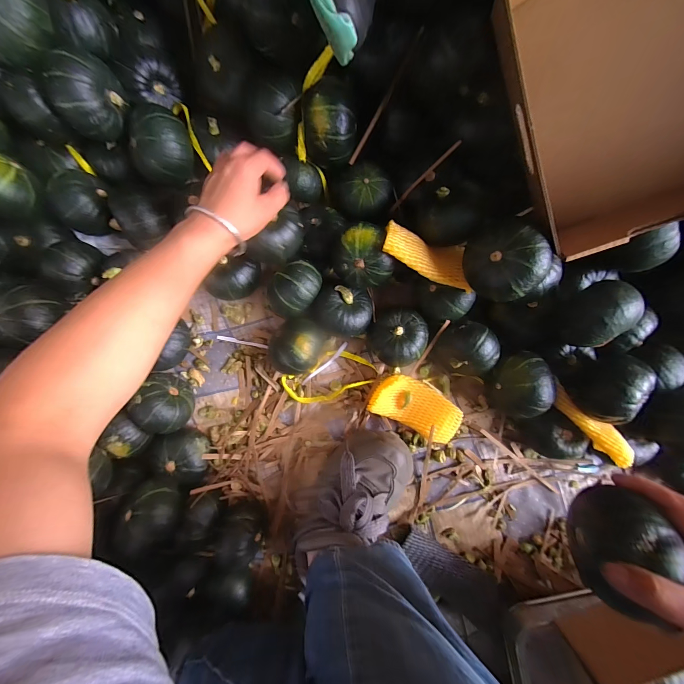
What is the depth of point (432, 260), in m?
0.381
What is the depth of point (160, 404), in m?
0.419
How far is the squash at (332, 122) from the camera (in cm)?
40.4
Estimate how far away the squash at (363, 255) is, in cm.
41.0
